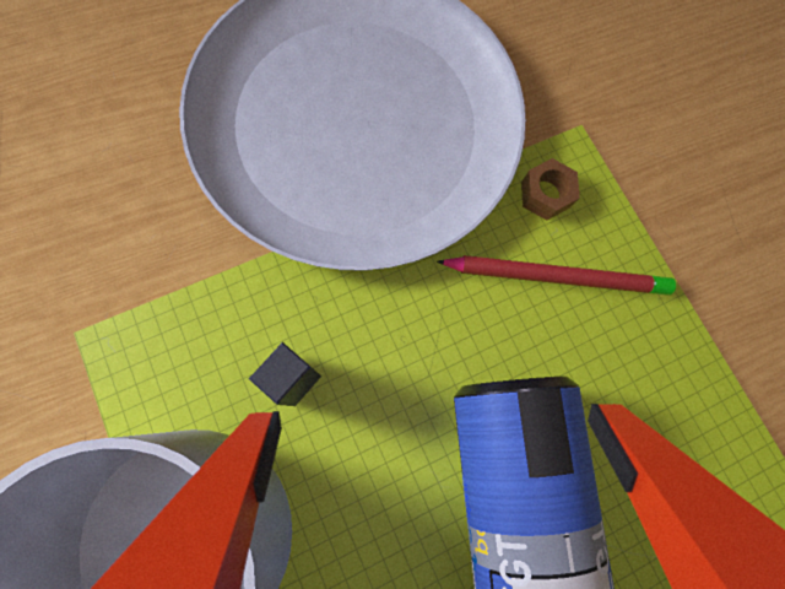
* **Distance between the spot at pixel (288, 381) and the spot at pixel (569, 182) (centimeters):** 17.4
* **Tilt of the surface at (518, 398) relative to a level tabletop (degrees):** 16
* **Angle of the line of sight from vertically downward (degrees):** 14
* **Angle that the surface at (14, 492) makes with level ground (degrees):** 90
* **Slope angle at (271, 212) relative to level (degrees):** 21
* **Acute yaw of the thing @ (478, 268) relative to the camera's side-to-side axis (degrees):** 5
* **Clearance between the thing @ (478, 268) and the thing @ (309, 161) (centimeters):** 0.9
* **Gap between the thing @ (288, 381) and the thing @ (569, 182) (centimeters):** 13.8
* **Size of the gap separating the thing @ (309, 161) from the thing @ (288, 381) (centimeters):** 4.1
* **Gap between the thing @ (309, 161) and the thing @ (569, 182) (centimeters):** 0.8
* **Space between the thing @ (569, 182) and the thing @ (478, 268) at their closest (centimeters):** 2.6
